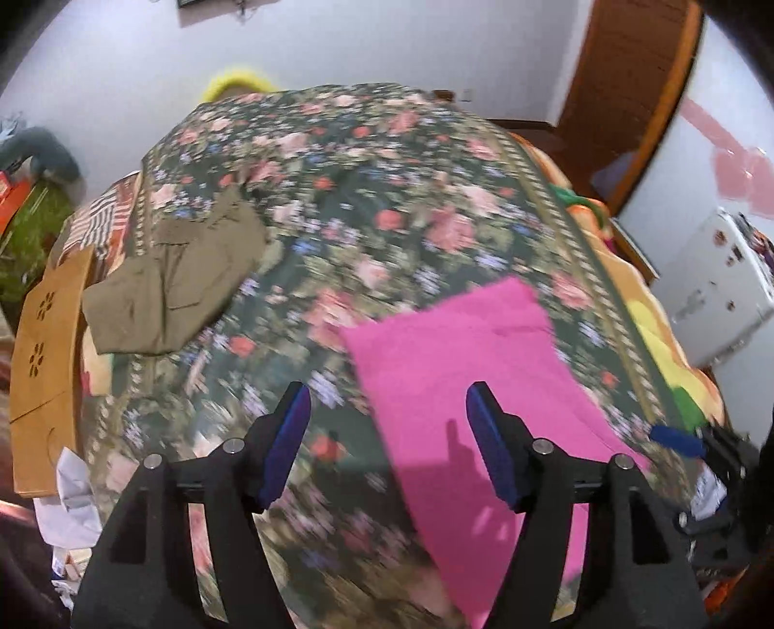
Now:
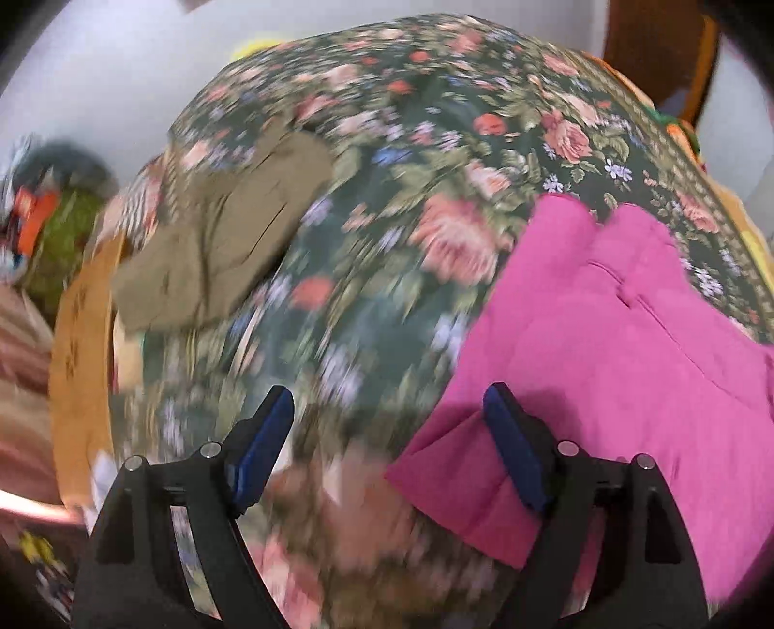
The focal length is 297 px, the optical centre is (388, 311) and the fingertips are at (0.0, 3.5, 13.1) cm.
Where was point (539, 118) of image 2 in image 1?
[430, 215]
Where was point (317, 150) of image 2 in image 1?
[257, 225]
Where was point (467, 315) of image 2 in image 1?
[336, 377]
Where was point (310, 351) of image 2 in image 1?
[238, 388]
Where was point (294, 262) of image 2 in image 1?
[231, 323]
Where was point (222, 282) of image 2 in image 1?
[177, 320]
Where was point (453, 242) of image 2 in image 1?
[334, 324]
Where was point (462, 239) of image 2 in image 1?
[340, 322]
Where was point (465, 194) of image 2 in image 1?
[349, 287]
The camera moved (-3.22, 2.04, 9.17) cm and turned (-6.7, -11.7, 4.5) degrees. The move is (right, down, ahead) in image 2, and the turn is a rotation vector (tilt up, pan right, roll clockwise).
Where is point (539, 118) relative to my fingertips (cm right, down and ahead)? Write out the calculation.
In image 1: (430, 215)
Lens distortion: too large to triangulate
Depth ≈ 19.3 cm
Right of the camera ≈ 13.1 cm
Down from the camera ≈ -16.8 cm
Offset = (right, down, depth) - fingertips = (13.1, -16.8, 19.3) - (0.0, 3.5, 13.1) = (13.1, -20.3, 6.2) cm
Is that point where the fingertips would close? no
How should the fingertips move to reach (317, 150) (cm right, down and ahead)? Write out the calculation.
In image 1: (257, 225)
Lens distortion: too large to triangulate
Depth ≈ 22.7 cm
Right of the camera ≈ -6.2 cm
Down from the camera ≈ -14.1 cm
Offset = (right, down, depth) - fingertips = (-6.2, -14.1, 22.7) - (0.0, 3.5, 13.1) = (-6.2, -17.6, 9.6) cm
Is that point where the fingertips would close? no
